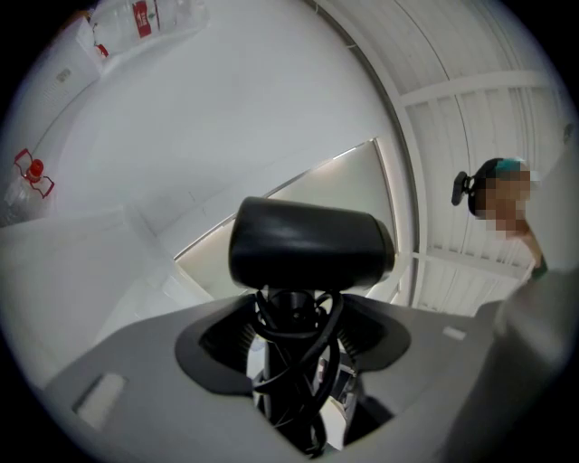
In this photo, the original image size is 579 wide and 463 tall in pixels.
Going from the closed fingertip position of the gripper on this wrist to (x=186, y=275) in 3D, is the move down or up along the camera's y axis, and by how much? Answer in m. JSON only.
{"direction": "down", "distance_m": 0.110}

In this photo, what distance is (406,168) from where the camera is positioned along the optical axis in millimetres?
1097

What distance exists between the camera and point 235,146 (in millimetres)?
448

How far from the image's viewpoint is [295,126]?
1.804 ft

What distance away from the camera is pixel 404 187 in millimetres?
1093

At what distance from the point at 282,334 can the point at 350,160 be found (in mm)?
1139

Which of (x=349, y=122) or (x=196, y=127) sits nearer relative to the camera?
(x=196, y=127)

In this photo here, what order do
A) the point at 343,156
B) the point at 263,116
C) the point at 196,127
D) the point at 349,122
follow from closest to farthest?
the point at 196,127
the point at 263,116
the point at 349,122
the point at 343,156

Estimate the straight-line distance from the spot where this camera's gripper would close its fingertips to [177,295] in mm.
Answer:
468

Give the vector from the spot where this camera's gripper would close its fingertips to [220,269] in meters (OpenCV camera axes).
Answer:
(-0.342, 0.135, 0.486)

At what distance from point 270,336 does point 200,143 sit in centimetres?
58.0

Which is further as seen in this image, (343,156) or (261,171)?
(343,156)

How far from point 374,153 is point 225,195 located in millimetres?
1344

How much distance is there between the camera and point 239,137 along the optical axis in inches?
17.65

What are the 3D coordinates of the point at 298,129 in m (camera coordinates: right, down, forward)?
(0.041, -0.479, 0.561)

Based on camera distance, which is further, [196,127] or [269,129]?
[269,129]

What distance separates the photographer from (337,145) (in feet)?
2.256

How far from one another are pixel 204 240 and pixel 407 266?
2101mm

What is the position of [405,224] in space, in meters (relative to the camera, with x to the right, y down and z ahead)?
(1.300, -0.065, 1.271)

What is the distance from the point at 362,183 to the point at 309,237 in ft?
3.808

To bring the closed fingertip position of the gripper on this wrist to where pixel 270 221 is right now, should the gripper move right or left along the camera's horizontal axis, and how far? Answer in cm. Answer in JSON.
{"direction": "left", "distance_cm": 2.1}

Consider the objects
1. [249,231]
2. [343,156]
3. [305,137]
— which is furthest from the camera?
[343,156]

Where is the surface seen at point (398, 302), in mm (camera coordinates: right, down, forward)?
(1540, 1030, 1510)

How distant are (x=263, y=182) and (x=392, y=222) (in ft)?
4.991

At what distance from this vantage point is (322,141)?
2.078 ft

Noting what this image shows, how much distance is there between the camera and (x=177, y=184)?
0.374 metres

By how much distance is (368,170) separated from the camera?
1.048m
